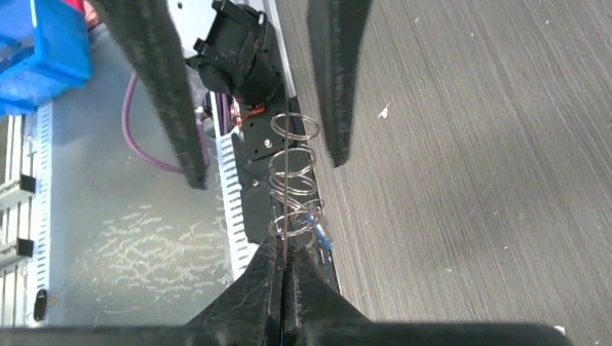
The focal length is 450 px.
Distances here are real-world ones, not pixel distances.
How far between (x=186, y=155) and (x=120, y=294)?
542mm

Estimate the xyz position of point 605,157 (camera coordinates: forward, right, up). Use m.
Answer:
(0.411, 0.274, 0.014)

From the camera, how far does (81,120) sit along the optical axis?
755 mm

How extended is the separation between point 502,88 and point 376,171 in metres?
0.16

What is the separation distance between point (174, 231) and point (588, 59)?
1.695ft

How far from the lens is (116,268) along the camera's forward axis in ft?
2.04

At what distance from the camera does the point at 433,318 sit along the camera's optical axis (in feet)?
1.41

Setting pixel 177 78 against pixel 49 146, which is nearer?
pixel 177 78

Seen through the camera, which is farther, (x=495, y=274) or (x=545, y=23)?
(x=545, y=23)

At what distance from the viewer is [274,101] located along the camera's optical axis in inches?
22.77

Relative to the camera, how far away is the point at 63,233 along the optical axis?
69.2 centimetres

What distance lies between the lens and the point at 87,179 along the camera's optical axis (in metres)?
0.70

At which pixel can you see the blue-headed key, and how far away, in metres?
(322, 240), 0.504 metres

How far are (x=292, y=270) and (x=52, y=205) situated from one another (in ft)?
2.43

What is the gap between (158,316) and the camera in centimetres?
56.4

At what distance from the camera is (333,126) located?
147 mm

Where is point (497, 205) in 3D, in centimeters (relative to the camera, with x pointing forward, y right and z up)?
(43.7, 18.7, -3.2)

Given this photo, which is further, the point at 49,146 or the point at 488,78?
the point at 49,146

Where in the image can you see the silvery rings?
(294, 185)
